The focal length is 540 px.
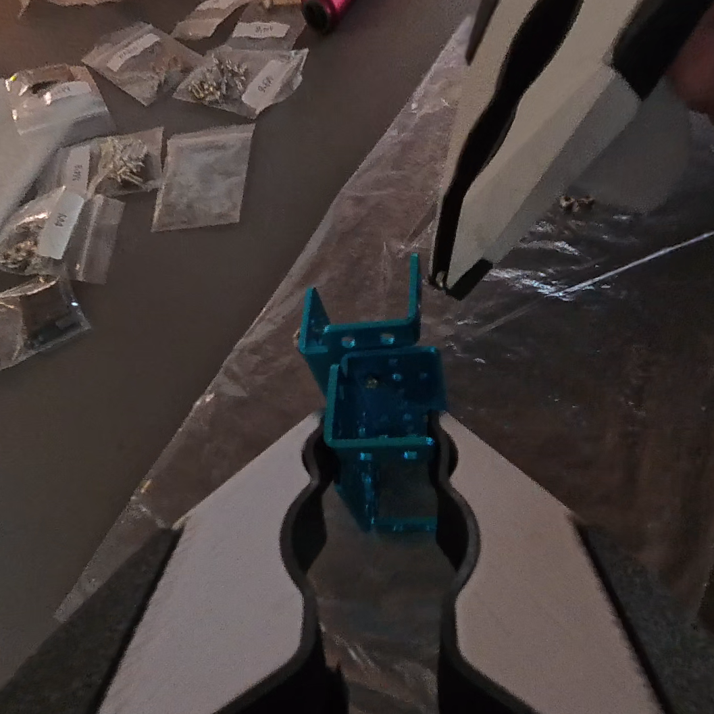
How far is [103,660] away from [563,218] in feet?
0.704

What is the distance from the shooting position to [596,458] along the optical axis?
16.7 centimetres

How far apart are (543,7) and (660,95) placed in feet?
0.129

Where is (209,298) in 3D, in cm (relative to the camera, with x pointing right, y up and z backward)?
(-5.8, 2.0, -23.0)

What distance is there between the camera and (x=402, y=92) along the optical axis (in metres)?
0.279

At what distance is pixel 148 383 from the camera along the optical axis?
21.2 cm

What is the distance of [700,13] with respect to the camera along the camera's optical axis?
0.430 ft

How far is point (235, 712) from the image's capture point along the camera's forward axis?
58 mm

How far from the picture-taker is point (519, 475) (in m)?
0.103

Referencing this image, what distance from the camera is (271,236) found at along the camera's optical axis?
0.797ft

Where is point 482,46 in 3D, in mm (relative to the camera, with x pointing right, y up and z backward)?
(38, 88, -180)

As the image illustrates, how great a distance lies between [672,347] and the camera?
185mm

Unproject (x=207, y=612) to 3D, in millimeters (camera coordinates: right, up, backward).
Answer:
(-21, -37, -73)

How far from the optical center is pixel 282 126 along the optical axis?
279mm
